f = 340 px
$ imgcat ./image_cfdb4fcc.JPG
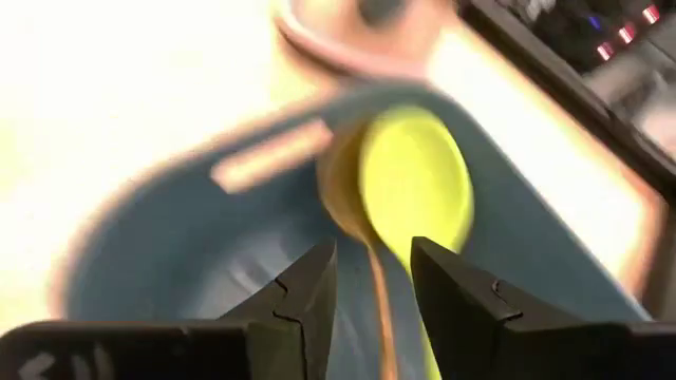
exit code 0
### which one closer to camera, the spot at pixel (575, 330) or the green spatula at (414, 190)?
The spot at pixel (575, 330).

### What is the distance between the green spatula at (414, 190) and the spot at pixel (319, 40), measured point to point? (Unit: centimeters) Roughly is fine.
Roughly 12 cm.

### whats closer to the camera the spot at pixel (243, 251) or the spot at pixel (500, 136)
The spot at pixel (243, 251).

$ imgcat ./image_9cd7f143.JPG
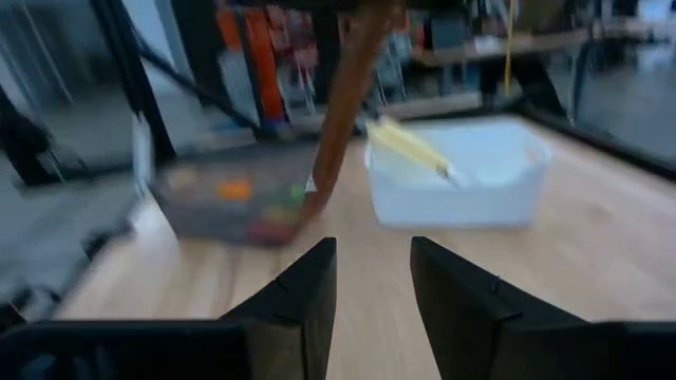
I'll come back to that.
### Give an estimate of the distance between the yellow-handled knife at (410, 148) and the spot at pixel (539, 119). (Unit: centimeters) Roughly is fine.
Roughly 36 cm.

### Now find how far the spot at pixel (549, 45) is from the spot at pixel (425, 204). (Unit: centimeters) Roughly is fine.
Roughly 234 cm.

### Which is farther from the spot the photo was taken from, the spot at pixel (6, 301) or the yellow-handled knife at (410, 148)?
The yellow-handled knife at (410, 148).

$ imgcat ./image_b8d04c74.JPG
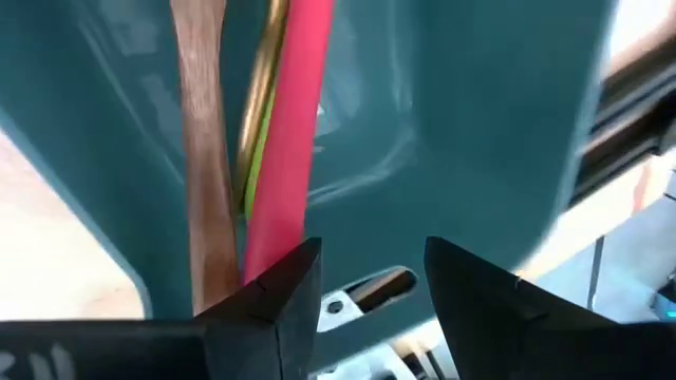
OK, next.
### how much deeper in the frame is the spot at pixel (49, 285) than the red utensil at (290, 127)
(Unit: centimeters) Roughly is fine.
Roughly 7 cm.

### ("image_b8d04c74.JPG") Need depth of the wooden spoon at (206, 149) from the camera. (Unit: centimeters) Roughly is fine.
Roughly 10 cm.

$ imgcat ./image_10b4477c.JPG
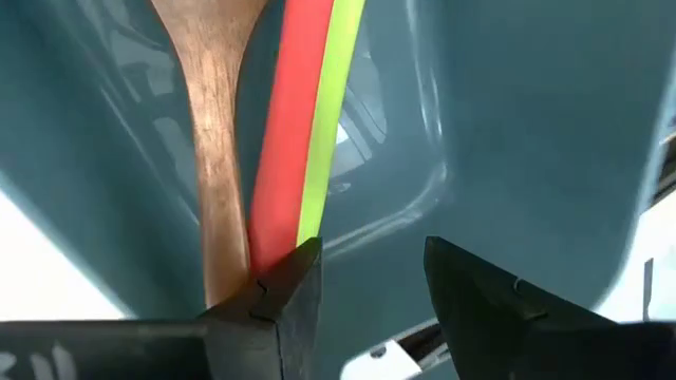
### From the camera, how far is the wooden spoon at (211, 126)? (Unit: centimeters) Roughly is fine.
Roughly 9 cm.

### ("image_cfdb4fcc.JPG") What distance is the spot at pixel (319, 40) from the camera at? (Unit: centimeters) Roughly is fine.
Roughly 21 cm.

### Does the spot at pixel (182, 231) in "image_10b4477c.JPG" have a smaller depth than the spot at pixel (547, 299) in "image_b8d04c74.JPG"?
No.

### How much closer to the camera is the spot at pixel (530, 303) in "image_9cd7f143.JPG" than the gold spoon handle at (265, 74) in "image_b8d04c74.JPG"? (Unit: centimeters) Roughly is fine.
5 cm.

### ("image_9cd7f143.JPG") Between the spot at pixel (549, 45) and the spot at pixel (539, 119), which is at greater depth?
The spot at pixel (549, 45).

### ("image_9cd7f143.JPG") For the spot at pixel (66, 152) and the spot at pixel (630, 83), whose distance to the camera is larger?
The spot at pixel (630, 83).

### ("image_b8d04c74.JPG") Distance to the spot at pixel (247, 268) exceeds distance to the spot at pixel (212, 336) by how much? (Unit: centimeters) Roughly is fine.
Roughly 6 cm.

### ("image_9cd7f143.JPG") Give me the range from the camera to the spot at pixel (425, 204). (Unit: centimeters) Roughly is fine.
Roughly 39 cm.

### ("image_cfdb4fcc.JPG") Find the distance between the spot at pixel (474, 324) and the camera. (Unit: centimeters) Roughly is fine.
Roughly 7 cm.

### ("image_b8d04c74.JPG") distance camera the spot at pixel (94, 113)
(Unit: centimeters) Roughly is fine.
Roughly 12 cm.

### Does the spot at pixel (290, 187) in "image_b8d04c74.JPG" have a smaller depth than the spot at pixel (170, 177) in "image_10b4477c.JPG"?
Yes.

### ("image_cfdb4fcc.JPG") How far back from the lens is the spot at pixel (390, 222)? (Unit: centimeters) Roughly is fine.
Roughly 14 cm.

